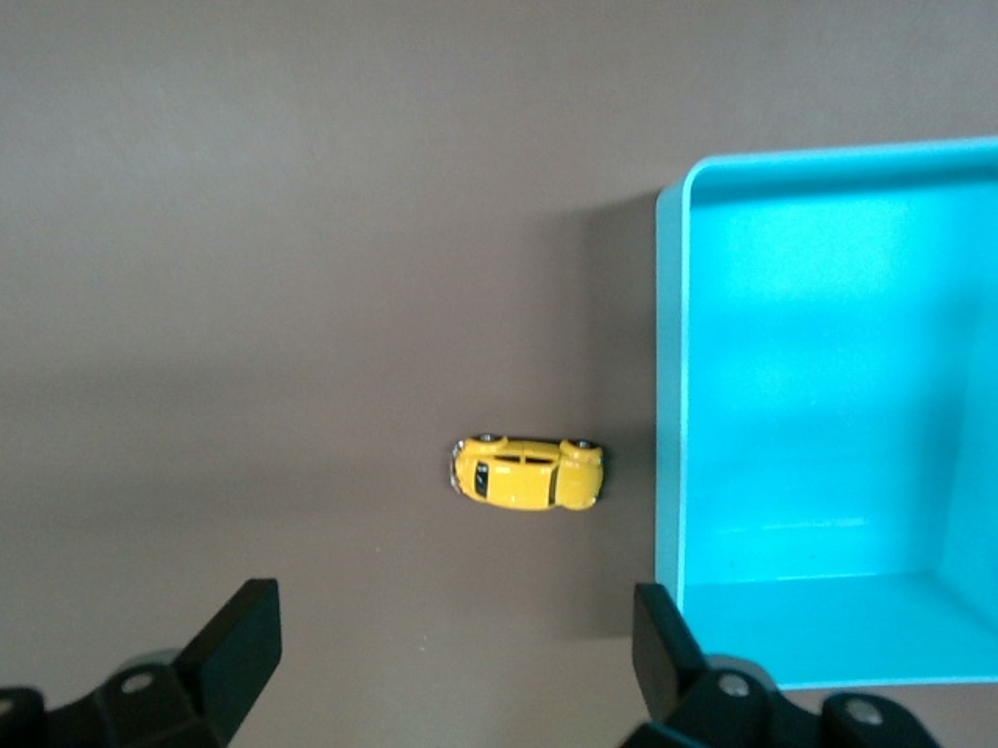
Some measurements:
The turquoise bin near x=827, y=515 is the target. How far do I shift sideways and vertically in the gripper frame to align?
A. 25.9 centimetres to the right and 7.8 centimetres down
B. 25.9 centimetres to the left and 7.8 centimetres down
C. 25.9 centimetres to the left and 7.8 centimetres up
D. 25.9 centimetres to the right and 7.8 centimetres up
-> A
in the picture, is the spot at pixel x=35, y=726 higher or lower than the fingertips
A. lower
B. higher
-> A
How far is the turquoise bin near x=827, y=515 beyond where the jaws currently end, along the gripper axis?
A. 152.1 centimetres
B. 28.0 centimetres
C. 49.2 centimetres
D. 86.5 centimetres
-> B
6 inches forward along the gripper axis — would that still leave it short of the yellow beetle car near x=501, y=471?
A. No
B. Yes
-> B
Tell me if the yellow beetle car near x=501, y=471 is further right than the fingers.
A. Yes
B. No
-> A
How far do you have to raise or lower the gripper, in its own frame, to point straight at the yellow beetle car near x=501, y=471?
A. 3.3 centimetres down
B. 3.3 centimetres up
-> A
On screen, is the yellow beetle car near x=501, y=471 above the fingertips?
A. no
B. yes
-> B
